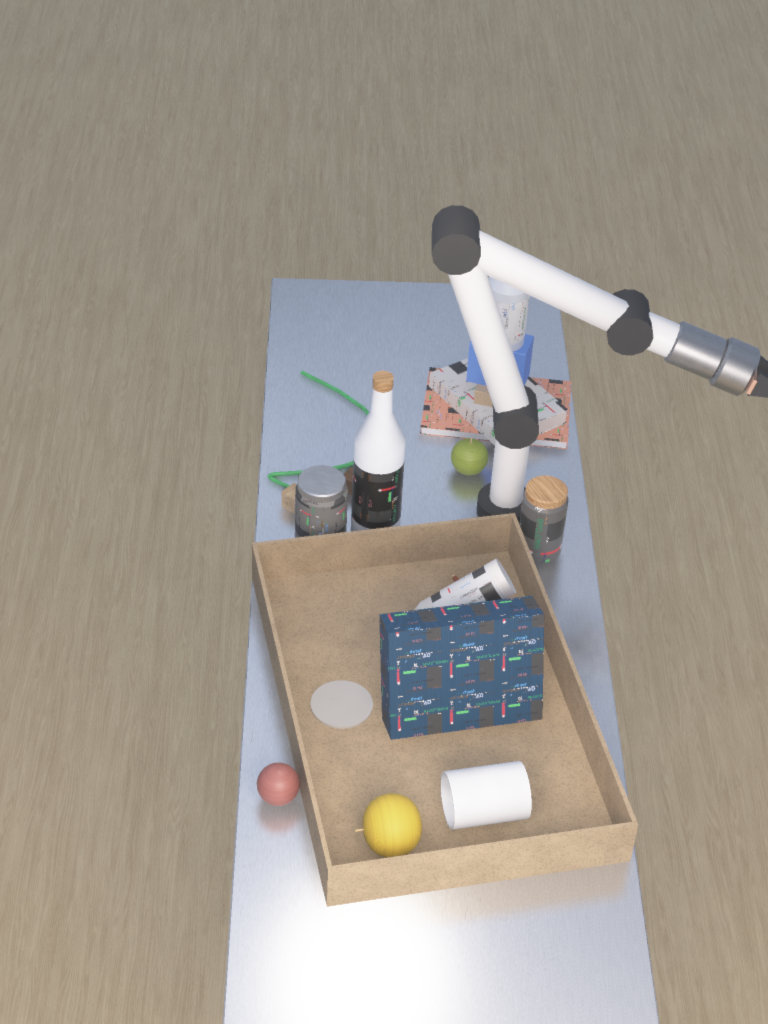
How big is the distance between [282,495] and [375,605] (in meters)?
0.261

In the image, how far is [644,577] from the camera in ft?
13.548

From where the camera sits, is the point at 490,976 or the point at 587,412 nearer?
the point at 490,976

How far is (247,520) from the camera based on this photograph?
421.7 centimetres

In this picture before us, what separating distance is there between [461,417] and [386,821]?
907 millimetres

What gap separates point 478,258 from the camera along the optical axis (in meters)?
2.481

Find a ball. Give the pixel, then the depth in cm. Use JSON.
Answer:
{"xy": [278, 784], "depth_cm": 235.2}

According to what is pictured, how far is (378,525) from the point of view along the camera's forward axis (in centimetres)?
273.6

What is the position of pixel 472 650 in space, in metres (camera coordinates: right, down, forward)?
(0.119, 0.185, 2.426)

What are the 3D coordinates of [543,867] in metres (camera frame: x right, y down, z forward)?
(0.204, 0.454, 2.314)

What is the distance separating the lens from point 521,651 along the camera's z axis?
2.443 meters

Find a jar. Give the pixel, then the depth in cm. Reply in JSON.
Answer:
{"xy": [320, 502], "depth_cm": 267.8}

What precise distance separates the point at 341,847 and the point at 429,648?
0.938 ft

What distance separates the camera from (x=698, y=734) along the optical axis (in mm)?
3780

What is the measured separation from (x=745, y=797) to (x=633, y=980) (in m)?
1.510

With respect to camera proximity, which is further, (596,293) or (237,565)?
(237,565)

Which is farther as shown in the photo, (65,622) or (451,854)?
(65,622)

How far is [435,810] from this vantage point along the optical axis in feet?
7.843

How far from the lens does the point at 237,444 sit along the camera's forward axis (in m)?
4.421
